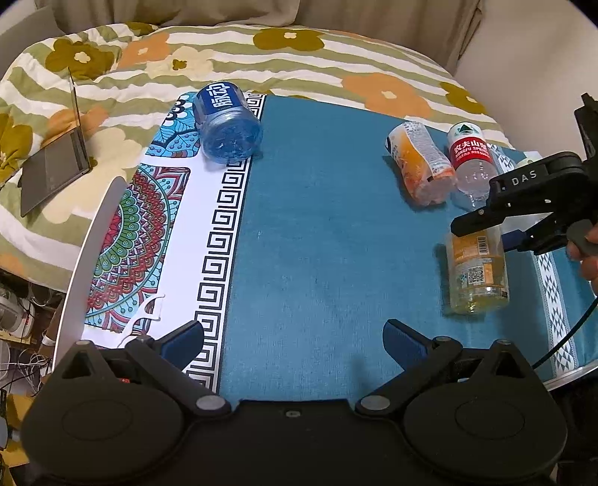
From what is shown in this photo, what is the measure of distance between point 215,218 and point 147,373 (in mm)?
197

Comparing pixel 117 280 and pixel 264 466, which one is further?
pixel 117 280

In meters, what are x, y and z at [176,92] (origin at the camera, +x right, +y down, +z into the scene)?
(-0.320, -0.459, 0.617)

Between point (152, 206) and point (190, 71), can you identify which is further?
point (190, 71)

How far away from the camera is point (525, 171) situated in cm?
13.5

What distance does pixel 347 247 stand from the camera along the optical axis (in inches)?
10.04

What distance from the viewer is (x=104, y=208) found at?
208mm

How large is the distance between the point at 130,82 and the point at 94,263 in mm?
772

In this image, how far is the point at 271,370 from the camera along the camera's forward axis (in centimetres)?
20.0

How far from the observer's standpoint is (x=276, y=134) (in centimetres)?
31.1

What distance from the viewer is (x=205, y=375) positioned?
0.19 m

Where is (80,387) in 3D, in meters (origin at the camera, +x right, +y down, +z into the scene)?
(-0.059, 0.035, 0.054)

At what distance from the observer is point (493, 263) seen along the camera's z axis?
0.640 feet

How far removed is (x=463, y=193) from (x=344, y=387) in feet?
0.85

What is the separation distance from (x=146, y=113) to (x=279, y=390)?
72.3cm

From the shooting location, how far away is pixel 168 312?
209 millimetres

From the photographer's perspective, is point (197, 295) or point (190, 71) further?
point (190, 71)

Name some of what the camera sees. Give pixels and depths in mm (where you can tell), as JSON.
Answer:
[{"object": "blue cup", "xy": [226, 123], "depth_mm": 237}, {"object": "teal cloth", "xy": [318, 243], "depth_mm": 253}, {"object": "laptop", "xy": [56, 164]}]
